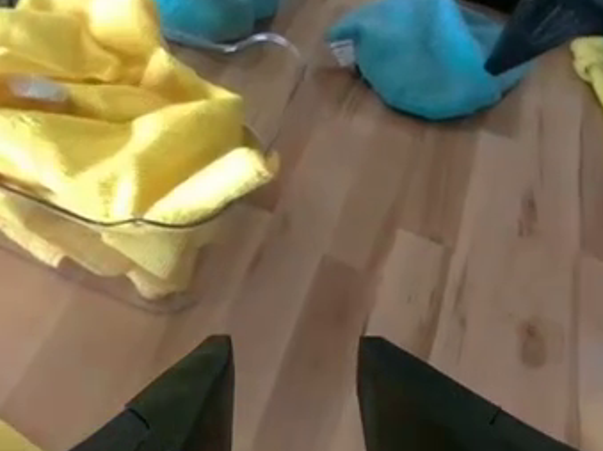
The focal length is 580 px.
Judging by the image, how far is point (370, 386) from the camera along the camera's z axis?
9.6 cm

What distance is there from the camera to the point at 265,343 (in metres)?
0.353

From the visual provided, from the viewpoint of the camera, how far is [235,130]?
1.054ft

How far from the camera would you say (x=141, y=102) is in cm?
31.3

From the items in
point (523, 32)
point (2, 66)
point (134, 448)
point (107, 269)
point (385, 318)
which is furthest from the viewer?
point (523, 32)

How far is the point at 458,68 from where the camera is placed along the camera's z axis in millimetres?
515

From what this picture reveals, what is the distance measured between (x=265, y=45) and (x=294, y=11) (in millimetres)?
65

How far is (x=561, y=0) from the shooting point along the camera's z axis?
0.409 meters

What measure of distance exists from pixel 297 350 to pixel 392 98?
0.251 metres

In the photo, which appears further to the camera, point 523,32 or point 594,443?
point 523,32

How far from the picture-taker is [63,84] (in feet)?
0.982

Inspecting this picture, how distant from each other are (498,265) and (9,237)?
33.8 cm

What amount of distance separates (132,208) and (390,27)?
32.8 centimetres

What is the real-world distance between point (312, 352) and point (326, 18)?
0.360 metres

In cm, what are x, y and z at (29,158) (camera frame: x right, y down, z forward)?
(-13.5, -3.3, 27.6)

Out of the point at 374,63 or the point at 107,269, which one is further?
the point at 374,63

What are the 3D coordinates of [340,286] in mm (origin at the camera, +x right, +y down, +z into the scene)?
(25, 42, 392)

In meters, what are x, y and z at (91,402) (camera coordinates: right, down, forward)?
(-0.118, 0.099, 0.308)

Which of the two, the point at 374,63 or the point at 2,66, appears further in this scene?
the point at 374,63

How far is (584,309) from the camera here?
0.422 m

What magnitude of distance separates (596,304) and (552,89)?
24.2 cm

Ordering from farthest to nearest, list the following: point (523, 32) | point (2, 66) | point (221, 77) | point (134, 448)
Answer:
point (221, 77) → point (523, 32) → point (2, 66) → point (134, 448)

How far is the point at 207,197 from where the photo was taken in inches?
10.85
